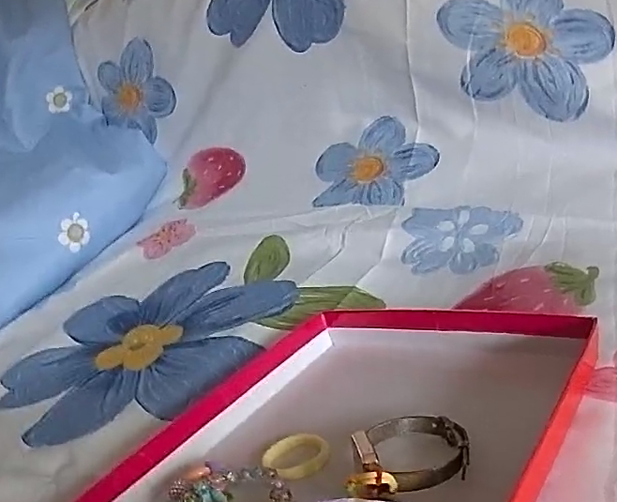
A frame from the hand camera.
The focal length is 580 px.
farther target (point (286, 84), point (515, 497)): point (286, 84)
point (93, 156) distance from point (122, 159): 43 millimetres
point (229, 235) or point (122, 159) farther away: point (122, 159)
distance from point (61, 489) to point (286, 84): 545 millimetres
